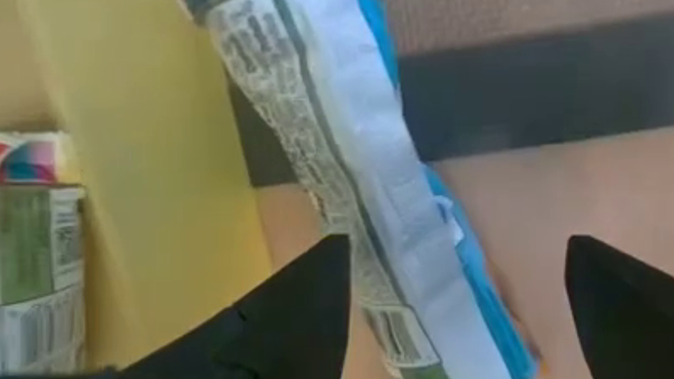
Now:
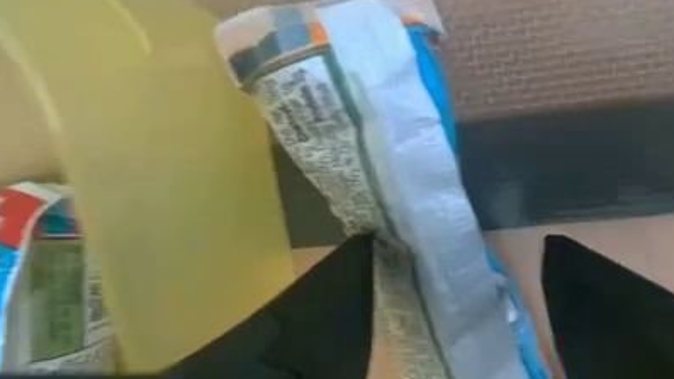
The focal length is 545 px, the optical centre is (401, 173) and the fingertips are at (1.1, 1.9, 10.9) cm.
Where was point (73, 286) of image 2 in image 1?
[41, 230]
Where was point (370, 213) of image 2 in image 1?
[313, 136]
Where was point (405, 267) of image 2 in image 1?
[349, 188]
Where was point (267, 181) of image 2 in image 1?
[226, 112]
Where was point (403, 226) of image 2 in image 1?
[344, 147]
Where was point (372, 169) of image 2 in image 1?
[315, 94]
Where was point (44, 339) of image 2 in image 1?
[14, 282]
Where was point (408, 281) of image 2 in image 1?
[352, 202]
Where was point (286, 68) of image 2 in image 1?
out of view
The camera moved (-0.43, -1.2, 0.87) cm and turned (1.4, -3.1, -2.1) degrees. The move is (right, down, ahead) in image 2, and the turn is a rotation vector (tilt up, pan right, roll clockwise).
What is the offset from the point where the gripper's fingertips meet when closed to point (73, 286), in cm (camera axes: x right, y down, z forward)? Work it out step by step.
Match in image 1: (41, 230)
Lens distortion: small
With the camera's turn undone = (41, 230) rotated by (-1.4, 3.1, 2.1) degrees = (79, 229)
Parallax in y = 229 − 286 = -57 px
Pixels from centre = 229 − 173 = 56 px
Depth = (focal length × move down − pixels from centre × move ahead) / parallax = (545 × (-1.2) − 56 × 0.87) / (-57) = (-654 − 48.72) / (-57) = -702.72 / (-57) = 12.3 cm
Right of the camera = (x − centre x) × depth / focal length = (73 − 401) × 12.3 / 545 = -7.4 cm
Down from the camera = (y − centre y) × depth / focal length = (286 − 173) × 12.3 / 545 = 2.6 cm
Offset = (right, down, depth) − fingertips = (-7.4, 2.6, 12.3) − (1.1, 1.9, 10.9) = (-8.5, 0.7, 1.4) cm
Between the fingers? no
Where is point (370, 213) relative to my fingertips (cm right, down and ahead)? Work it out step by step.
Match in image 1: (313, 136)
Lens distortion: small
With the camera's turn undone = (313, 136) rotated by (-1.4, 3.1, 2.1) degrees = (344, 147)
Parallax in y = 147 − 213 = -66 px
Pixels from centre = 147 − 173 = -26 px
Depth = (focal length × move down − pixels from centre × move ahead) / parallax = (545 × (-1.2) − (-26) × 0.87) / (-66) = (-654 − (-22.62)) / (-66) = -631.38 / (-66) = 9.6 cm
Right of the camera = (x − centre x) × depth / focal length = (370 − 401) × 9.6 / 545 = -0.5 cm
Down from the camera = (y − centre y) × depth / focal length = (213 − 173) × 9.6 / 545 = 0.7 cm
Offset = (right, down, depth) − fingertips = (-0.5, 0.7, 9.6) − (1.1, 1.9, 10.9) = (-1.6, -1.2, -1.3) cm
Between the fingers? maybe
